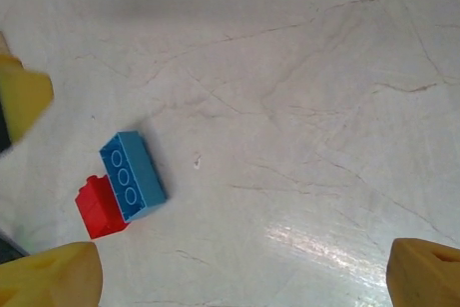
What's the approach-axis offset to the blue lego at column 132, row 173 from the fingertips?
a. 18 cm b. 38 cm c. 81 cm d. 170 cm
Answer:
a.
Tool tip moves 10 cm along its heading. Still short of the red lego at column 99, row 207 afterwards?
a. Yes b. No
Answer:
a.
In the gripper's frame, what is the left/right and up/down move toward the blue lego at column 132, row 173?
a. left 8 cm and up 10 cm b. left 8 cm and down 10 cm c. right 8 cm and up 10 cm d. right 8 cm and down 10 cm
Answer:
b.
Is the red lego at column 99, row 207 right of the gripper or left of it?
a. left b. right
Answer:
a.
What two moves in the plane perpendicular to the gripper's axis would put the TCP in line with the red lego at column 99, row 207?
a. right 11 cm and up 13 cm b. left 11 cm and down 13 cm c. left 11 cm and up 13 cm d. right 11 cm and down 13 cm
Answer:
b.
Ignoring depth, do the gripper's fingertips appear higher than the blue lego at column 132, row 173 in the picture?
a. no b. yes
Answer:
a.
